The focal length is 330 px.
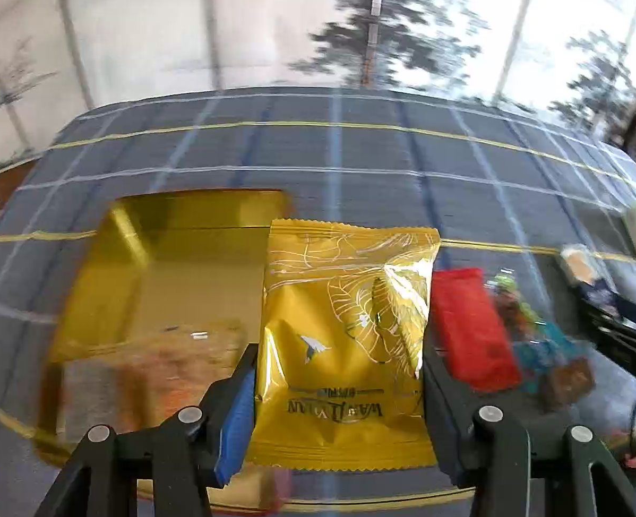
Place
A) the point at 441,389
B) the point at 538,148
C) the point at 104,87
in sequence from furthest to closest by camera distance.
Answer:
1. the point at 104,87
2. the point at 538,148
3. the point at 441,389

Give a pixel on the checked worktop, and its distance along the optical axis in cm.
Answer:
[342,161], 37.7 cm

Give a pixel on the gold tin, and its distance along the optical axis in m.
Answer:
(140, 268), 0.277 m

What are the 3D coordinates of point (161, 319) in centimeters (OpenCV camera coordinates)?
(-13.0, 4.9, 24.6)

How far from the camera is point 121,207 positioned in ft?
0.873

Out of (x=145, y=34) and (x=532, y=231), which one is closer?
(x=532, y=231)

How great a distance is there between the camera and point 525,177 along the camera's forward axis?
0.380 meters

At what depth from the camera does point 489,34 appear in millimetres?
761

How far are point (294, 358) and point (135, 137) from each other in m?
0.486

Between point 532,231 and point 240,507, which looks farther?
point 532,231

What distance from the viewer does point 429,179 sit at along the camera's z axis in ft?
1.183

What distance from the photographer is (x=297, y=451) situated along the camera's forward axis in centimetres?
9.3

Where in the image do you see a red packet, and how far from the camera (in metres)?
(470, 325), 0.229 metres

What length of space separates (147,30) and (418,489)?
3.967 ft

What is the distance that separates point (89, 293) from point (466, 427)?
0.920 ft

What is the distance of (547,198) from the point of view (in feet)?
1.163

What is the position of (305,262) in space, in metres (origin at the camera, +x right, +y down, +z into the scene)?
(-0.005, 0.001, 0.119)

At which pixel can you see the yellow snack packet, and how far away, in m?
[342, 341], 0.102 m

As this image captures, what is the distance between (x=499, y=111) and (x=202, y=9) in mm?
868

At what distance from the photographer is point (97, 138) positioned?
44.2 centimetres

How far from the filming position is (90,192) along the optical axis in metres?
0.351
